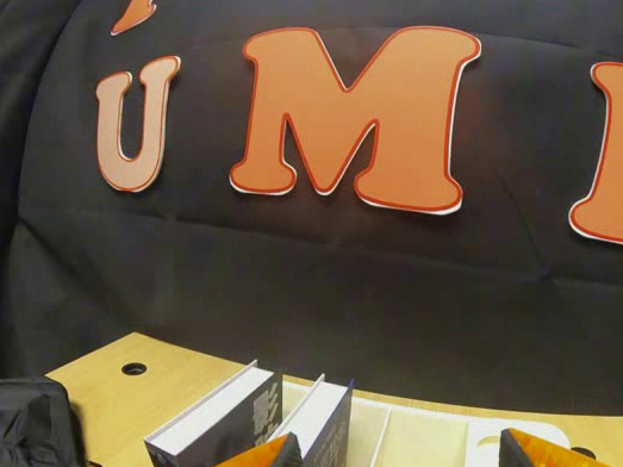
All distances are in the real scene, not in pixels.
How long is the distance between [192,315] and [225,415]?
21.41 inches

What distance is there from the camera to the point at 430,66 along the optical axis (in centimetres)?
44.9

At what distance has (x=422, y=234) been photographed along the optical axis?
51.0 cm

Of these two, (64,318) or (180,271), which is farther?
(64,318)

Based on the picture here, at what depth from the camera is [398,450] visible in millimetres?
321

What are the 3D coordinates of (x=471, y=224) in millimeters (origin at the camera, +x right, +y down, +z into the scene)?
(208, -17, 477)

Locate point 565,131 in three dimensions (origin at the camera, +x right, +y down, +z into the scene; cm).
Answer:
(30.6, -16.0, 39.3)

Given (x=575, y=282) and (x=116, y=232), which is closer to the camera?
(x=575, y=282)

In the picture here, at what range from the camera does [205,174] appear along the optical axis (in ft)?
2.091

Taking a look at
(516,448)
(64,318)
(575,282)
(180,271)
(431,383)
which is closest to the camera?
(516,448)

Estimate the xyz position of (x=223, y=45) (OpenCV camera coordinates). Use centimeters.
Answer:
(-16.7, -36.7, 58.0)

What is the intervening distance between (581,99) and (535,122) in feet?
0.251

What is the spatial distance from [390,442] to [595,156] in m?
0.458

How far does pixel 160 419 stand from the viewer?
0.517m

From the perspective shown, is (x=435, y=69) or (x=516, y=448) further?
(x=435, y=69)

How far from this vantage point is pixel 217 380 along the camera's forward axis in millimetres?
660

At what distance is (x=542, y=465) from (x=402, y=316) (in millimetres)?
481

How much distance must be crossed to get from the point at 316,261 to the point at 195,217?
0.243 m

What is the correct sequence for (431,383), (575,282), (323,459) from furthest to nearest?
(431,383) > (575,282) > (323,459)

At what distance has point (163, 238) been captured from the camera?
0.716 m

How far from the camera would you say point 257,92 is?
0.563 metres

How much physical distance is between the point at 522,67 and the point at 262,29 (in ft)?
1.311

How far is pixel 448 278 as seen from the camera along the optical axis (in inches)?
20.16
